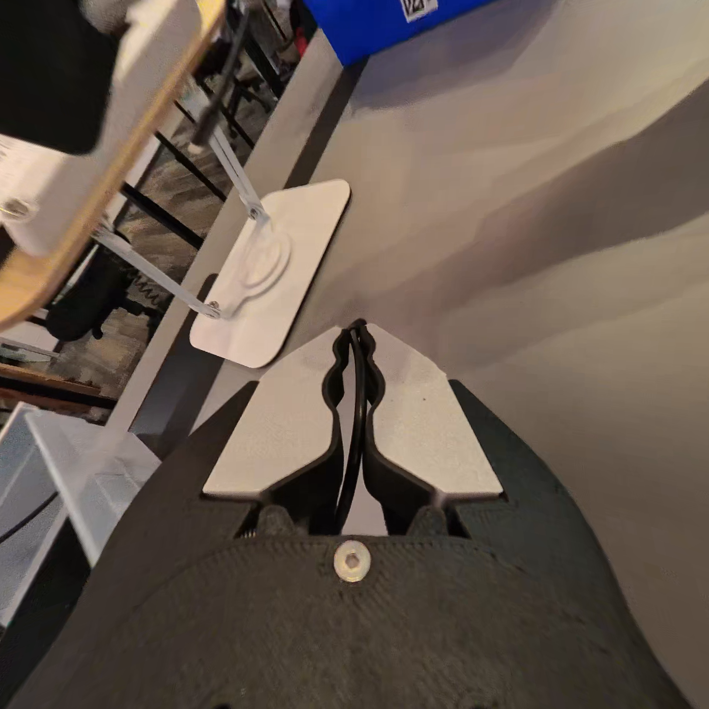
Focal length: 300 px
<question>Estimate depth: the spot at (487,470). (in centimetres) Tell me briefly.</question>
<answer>I'd say 6.7 centimeters.</answer>
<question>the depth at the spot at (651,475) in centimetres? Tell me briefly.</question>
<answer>13.1 centimeters or so.</answer>
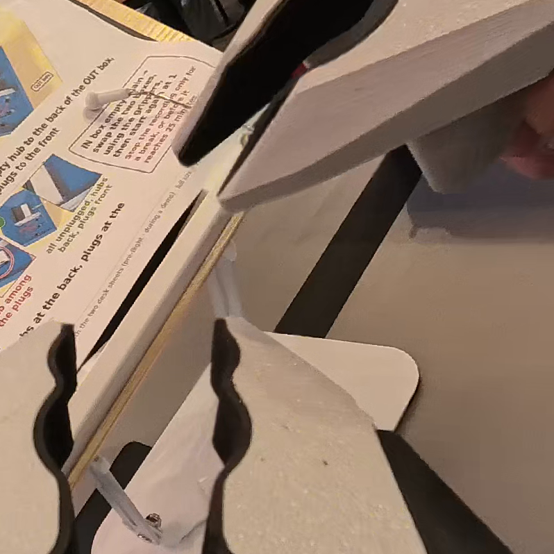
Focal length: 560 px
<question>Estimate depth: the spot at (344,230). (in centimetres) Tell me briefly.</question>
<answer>I'd say 52.5 centimeters.</answer>
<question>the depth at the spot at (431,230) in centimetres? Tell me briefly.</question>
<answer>47.8 centimeters or so.</answer>
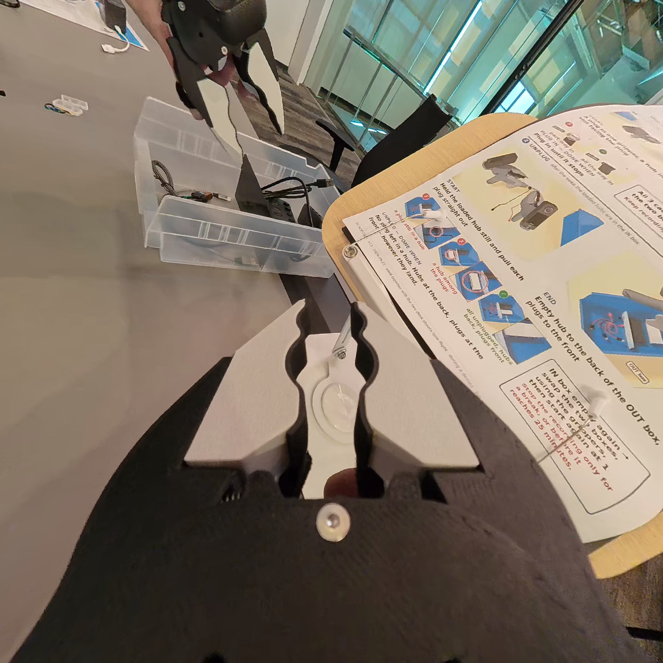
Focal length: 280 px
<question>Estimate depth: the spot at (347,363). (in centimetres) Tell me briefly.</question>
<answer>I'd say 40.1 centimeters.</answer>
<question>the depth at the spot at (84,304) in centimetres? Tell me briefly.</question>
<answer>27.7 centimeters or so.</answer>
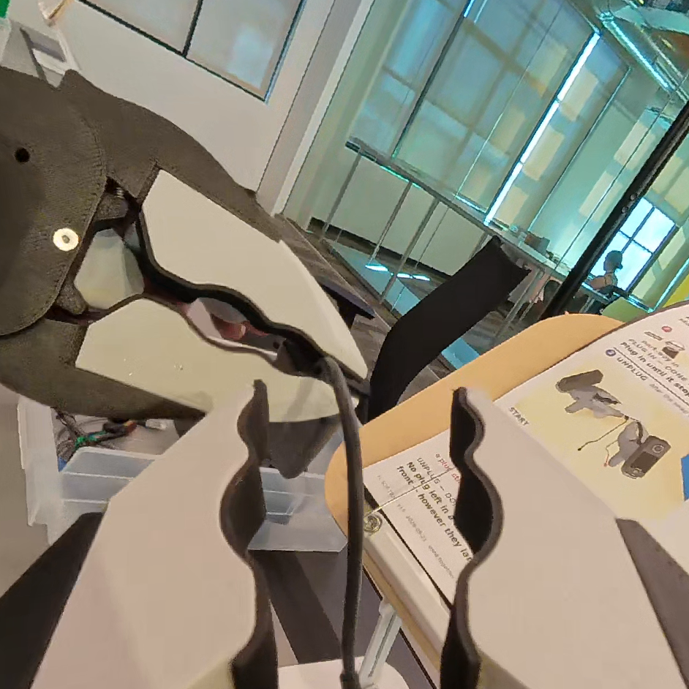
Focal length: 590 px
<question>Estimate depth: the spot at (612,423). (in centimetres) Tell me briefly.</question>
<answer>I'd say 34.1 centimeters.</answer>
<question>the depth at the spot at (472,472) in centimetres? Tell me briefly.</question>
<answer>10.0 centimeters or so.</answer>
